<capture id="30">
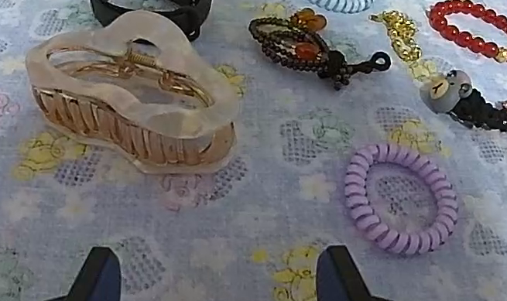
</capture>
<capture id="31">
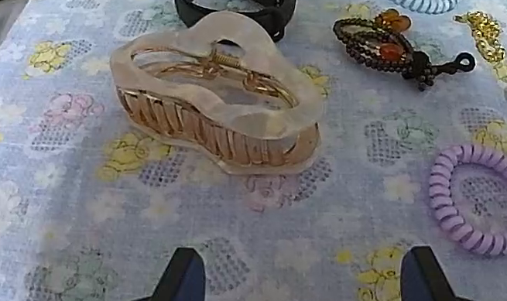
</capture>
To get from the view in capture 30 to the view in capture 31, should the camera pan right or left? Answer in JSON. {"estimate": "left"}
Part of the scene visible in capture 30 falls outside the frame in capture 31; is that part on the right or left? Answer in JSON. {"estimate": "right"}
